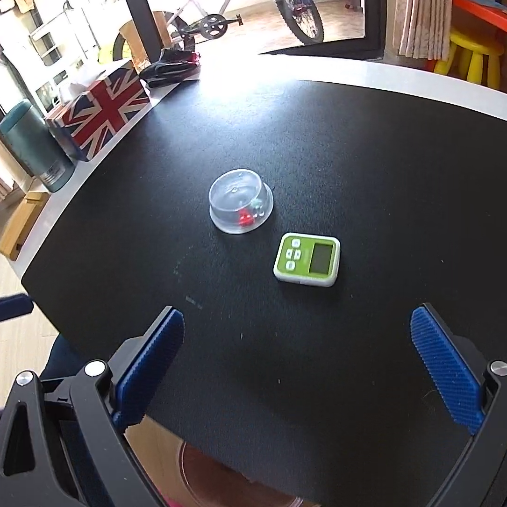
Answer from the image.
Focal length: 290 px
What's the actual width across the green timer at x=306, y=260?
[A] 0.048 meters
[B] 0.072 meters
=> A
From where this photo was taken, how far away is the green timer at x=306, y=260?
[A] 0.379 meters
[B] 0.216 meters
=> B
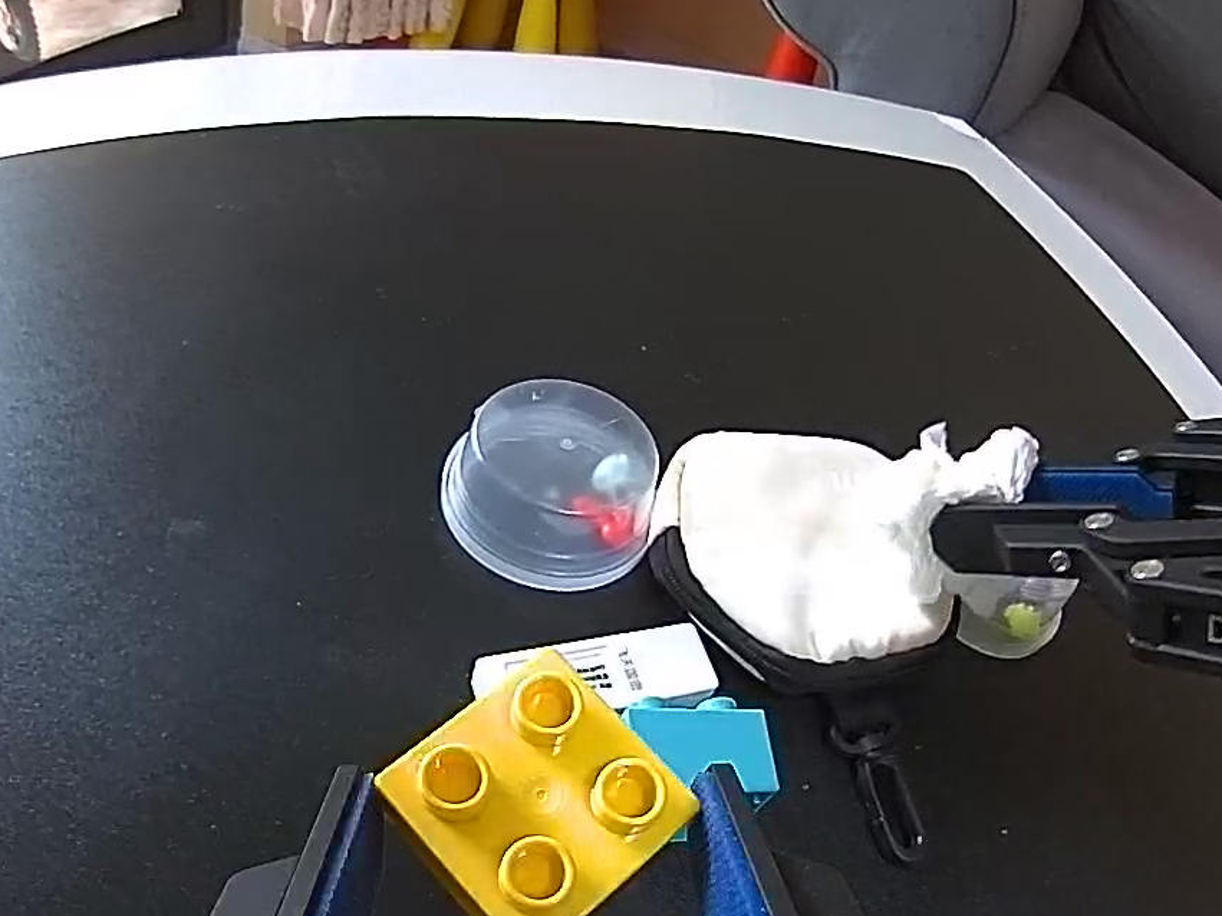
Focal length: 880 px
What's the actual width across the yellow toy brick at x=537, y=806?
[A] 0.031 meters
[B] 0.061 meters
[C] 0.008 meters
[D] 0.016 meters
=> A
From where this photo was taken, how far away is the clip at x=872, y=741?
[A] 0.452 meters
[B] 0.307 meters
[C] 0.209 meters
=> C
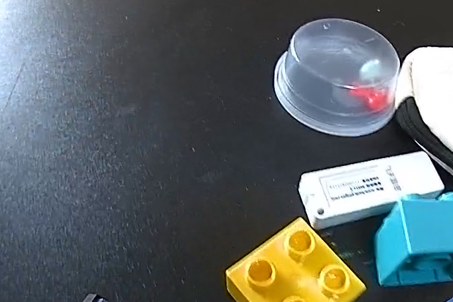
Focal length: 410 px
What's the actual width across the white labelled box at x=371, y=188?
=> 0.021 meters
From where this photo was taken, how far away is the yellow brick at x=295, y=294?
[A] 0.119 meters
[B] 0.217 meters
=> A
